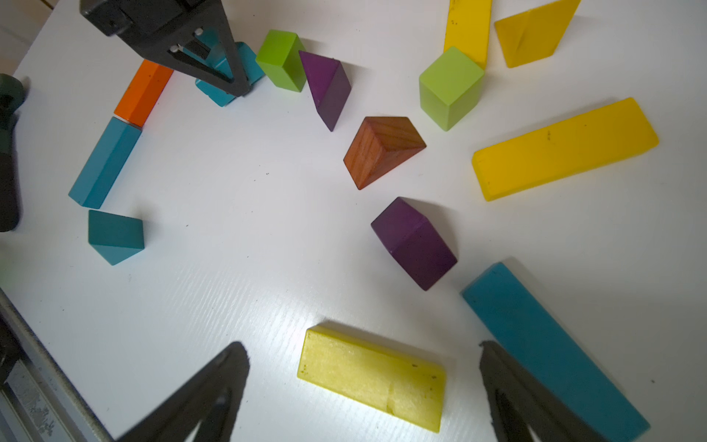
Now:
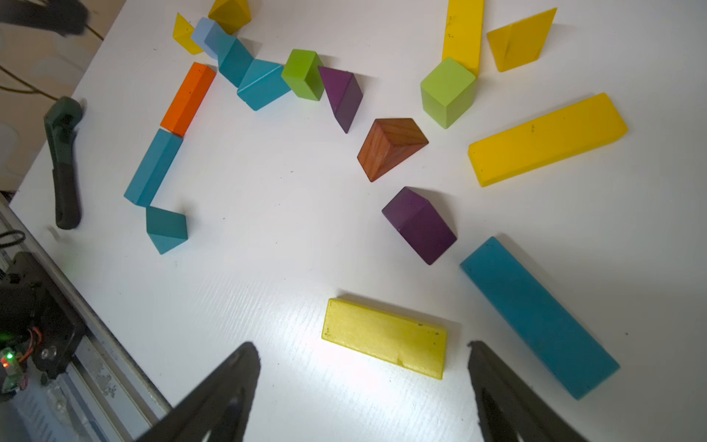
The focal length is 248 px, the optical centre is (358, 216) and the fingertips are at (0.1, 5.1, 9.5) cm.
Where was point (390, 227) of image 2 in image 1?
[380, 244]
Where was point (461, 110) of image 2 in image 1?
[464, 110]
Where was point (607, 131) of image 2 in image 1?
[634, 142]
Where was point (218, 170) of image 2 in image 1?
[181, 169]
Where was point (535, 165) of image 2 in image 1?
[550, 179]
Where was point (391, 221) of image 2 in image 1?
[381, 237]
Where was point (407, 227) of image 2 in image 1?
[401, 249]
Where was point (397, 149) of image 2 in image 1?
[390, 153]
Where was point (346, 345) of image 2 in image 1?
[326, 386]
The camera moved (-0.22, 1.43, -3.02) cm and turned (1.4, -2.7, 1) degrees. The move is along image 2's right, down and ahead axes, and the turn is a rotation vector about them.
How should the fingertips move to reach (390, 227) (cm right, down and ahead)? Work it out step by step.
Same point in image 1: (380, 244)
Lens distortion: small
With the camera's turn undone = (380, 244) rotated by (-1.4, 2.7, -1) degrees = (392, 250)
Disparity in y = 250 − 227 = 23 px
Pixels from centre = 250 − 216 = 34 px
Depth = (focal length × move down − pixels from centre × move ahead) / disparity = (248 × 1.43 − 34 × (-3.02)) / 23 = (354.64 − (-102.68)) / 23 = 457.32 / 23 = 19.9 cm
Right of the camera = (x − centre x) × depth / focal length = (390 − 358) × 19.9 / 248 = 2.6 cm
Down from the camera = (y − centre y) × depth / focal length = (227 − 216) × 19.9 / 248 = 0.9 cm
Offset = (right, down, depth) − fingertips = (2.6, 0.9, 19.9) − (0.1, 5.1, 9.5) = (2.5, -4.2, 10.4) cm
Would closing now pinch that exact spot? no
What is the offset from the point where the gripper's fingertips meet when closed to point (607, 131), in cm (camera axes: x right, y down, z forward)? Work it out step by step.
Same point in image 1: (634, 142)
Lens distortion: small
With the camera's turn undone = (634, 142) rotated by (-1.4, 2.7, -1) degrees = (658, 139)
Disparity in x = 658 − 607 = 51 px
Pixels from centre = 658 − 358 = 300 px
Depth = (focal length × move right − pixels from centre × move ahead) / disparity = (248 × (-0.22) − 300 × (-3.02)) / 51 = (-54.56 − (-906)) / 51 = 851.44 / 51 = 16.7 cm
Right of the camera ≈ 16.8 cm
Down from the camera ≈ -5.4 cm
Offset = (right, down, depth) − fingertips = (16.8, -5.4, 16.7) − (0.1, 5.1, 9.5) = (16.7, -10.5, 7.2) cm
Would closing now pinch that exact spot? no
